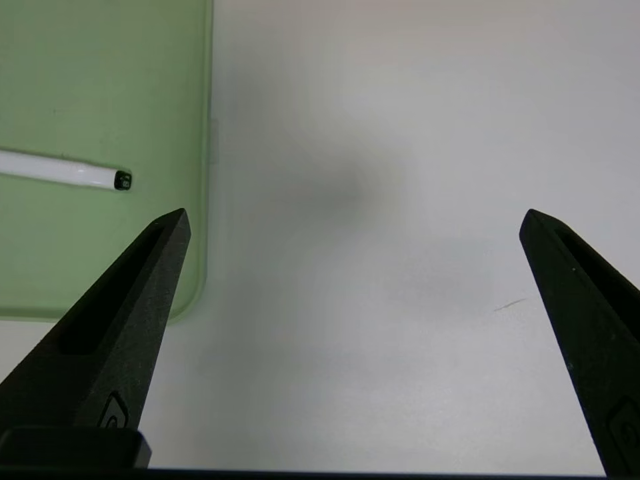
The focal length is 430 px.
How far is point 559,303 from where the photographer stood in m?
0.10

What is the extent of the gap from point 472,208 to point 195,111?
0.639ft

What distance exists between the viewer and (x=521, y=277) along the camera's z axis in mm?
277

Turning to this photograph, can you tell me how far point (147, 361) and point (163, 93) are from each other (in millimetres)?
250

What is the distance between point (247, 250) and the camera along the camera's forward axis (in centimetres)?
29.2

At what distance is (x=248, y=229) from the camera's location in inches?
11.49

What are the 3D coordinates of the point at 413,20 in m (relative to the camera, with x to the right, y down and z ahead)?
(0.061, -0.144, 0.284)

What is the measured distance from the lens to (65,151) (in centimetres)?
30.1

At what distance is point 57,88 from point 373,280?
0.26m

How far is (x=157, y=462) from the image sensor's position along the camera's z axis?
29.5 centimetres

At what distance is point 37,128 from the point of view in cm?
30.2

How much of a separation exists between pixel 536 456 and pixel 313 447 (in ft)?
0.47

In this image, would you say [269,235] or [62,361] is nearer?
[62,361]

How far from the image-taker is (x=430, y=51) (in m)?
0.28

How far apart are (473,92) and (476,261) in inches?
4.32

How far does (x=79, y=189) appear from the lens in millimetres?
300

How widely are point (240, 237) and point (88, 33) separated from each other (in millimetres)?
179

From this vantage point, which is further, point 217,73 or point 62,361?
point 217,73

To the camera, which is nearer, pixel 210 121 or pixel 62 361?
pixel 62 361

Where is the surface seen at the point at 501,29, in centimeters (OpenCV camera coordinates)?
(11.7, -13.7, 28.0)

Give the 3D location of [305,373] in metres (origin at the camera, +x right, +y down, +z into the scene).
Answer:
(-0.010, 0.089, 0.288)
